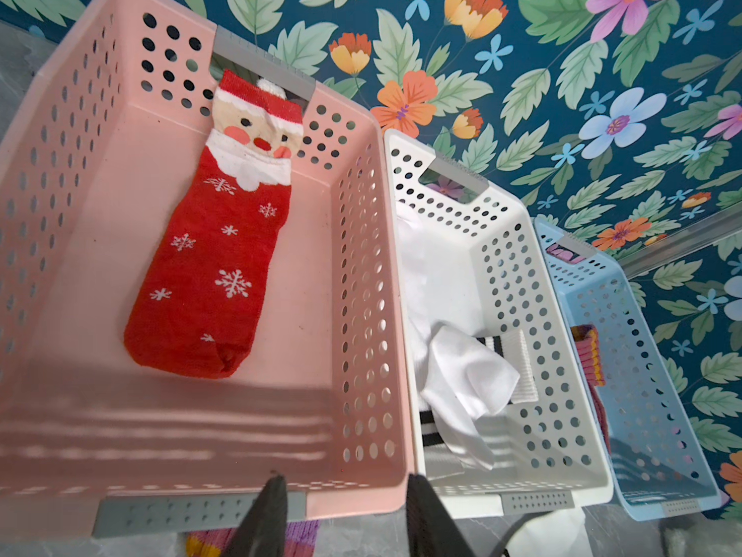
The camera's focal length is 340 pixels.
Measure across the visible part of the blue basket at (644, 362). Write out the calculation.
True size ≈ 30.7 cm
Edge pixels: (594, 255), (673, 515)
Apparent size = √((673 - 594)² + (515 - 255)²) = 272 px
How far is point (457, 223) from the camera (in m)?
0.42
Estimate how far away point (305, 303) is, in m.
0.29
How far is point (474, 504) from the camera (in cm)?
20.1
